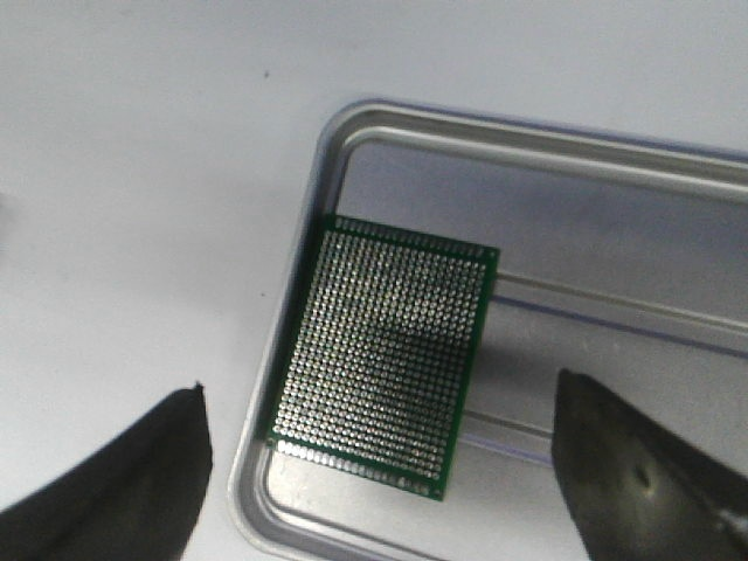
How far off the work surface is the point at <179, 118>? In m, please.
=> 0.000 m
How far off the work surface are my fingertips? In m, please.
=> 0.074 m
